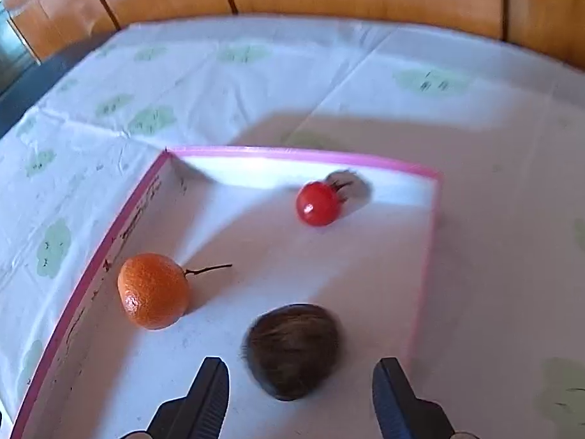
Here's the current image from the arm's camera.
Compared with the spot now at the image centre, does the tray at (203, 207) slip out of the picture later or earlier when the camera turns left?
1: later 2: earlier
1
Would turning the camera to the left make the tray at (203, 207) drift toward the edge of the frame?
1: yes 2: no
2
